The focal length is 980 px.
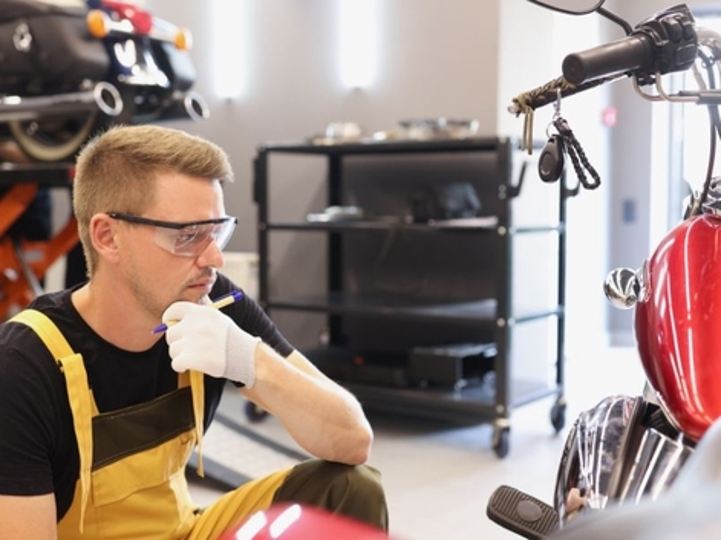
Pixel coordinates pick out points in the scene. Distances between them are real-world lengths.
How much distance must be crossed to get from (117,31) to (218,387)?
257 centimetres

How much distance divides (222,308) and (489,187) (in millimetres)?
2687

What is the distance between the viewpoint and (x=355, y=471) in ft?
5.32

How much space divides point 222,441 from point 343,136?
1.43m

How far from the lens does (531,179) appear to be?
428 cm

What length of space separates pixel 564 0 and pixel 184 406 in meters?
0.89

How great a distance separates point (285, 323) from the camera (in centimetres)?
494

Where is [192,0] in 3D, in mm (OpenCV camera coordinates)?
(-910, -1455, 5287)

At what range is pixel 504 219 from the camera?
3541mm

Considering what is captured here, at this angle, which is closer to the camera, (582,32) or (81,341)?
(81,341)

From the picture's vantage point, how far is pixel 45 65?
3.88 metres

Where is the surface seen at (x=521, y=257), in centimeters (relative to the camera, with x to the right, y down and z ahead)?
(71, -5, 436)

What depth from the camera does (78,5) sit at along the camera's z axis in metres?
3.95

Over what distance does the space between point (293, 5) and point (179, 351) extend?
12.2 feet

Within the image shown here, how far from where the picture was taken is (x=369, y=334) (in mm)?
4656

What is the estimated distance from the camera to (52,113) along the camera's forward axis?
11.9 ft

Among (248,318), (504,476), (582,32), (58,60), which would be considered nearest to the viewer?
(248,318)

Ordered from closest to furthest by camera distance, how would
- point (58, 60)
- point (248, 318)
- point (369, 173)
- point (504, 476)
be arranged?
point (248, 318), point (504, 476), point (58, 60), point (369, 173)

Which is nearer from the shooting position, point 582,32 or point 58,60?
point 58,60

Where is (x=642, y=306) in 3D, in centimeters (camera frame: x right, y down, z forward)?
(28, 4, 100)

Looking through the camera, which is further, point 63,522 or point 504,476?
point 504,476

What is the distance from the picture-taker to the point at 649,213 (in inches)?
247

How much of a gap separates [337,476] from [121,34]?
9.36 ft
